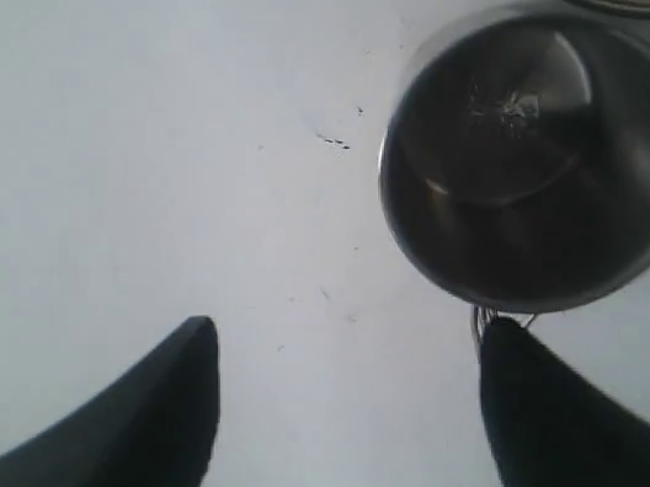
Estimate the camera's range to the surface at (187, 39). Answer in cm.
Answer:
23.9 centimeters.
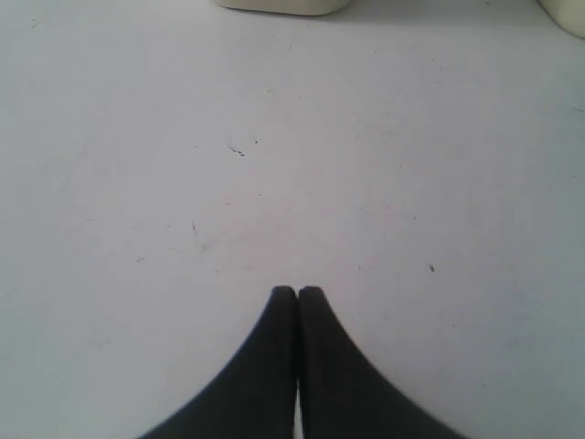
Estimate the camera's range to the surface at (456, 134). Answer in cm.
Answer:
33.3 centimeters.
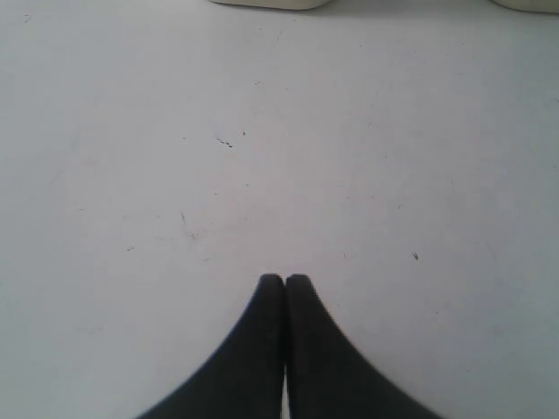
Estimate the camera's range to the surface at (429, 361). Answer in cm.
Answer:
21.8 centimeters.
